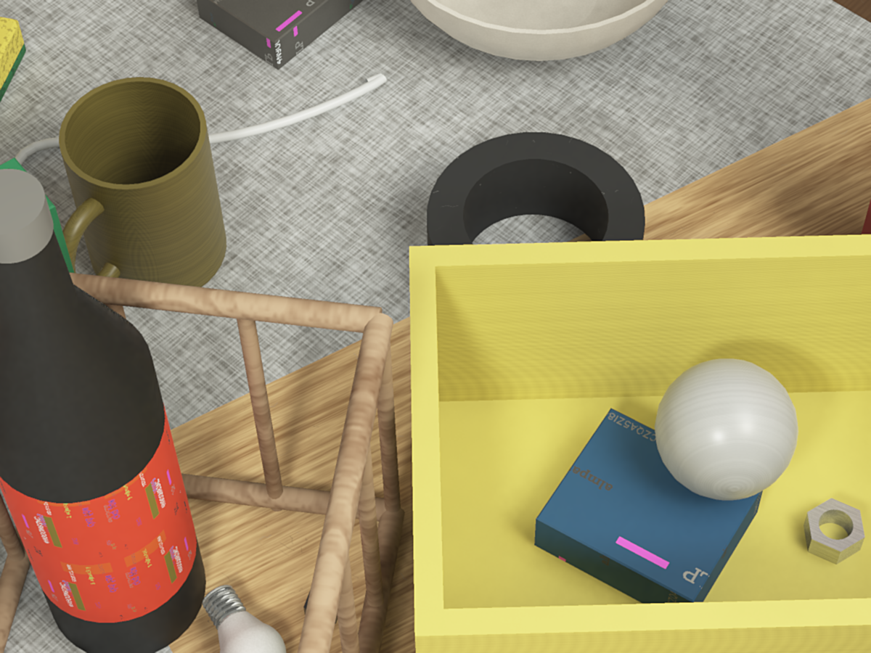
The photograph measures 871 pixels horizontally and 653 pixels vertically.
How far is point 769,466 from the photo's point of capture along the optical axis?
0.87m

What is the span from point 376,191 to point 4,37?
237 mm

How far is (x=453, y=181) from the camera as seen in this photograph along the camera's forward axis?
1.01 meters

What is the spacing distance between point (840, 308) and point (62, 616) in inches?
15.66

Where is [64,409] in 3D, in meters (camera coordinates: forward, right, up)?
(0.742, -0.144, -0.032)

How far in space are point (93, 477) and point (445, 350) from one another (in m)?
0.23

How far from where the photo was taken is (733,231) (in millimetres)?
1046

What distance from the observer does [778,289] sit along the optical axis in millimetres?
906

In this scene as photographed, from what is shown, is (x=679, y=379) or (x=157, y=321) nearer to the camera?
(x=679, y=379)

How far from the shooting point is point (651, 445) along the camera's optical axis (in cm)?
93.2

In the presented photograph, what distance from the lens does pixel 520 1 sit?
114.3cm

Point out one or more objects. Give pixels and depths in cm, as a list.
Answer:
- box (639, 519): 90.9 cm
- bulb (239, 625): 88.5 cm

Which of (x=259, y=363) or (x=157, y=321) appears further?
(x=157, y=321)

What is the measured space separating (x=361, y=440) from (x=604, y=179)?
295 millimetres

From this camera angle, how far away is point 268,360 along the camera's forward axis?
1002mm

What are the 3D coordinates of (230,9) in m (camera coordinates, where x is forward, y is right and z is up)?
(1.115, -0.120, 0.185)

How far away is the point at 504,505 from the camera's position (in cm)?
94.7

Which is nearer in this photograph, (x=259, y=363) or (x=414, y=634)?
(x=259, y=363)
